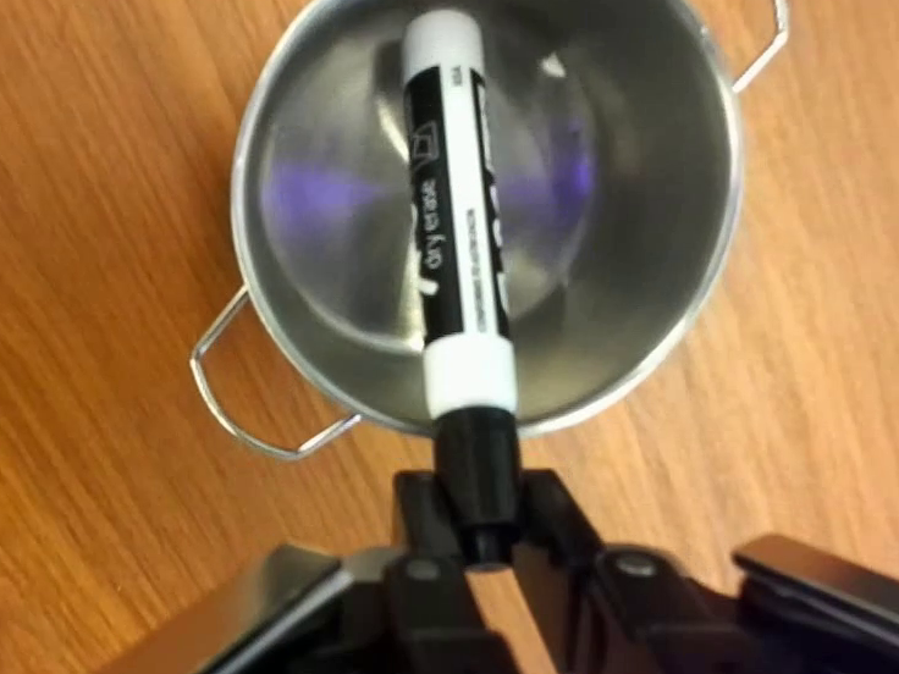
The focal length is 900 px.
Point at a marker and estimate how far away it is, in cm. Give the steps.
Location: (465, 357)
Endpoints: (421, 290), (502, 283)
Size in the image = sqrt((502 - 421)**2 + (290 - 283)**2) = 81 px
Real size ~ 1.6 cm
Depth = focal length * real size / size in the image = 900 * 1.6 / 81 = 17.8 cm
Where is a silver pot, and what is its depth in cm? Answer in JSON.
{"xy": [612, 88], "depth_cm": 20.2}
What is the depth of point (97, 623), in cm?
27.0
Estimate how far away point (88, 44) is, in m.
0.222
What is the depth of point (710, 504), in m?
0.268
